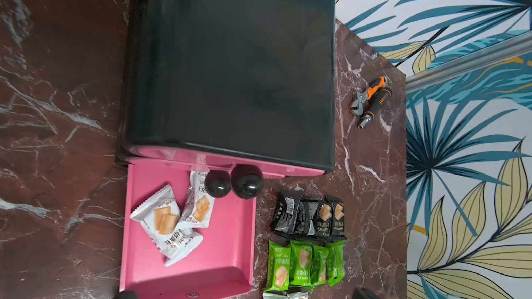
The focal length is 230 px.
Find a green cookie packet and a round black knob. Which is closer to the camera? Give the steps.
Green cookie packet: at (335, 257), depth ≈ 45.9 cm
Round black knob: at (248, 183), depth ≈ 19.2 cm
Depths: 19.2 < 45.9
Answer: round black knob
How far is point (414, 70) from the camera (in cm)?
72.4
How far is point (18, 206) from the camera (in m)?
0.23
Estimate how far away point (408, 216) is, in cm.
72.9
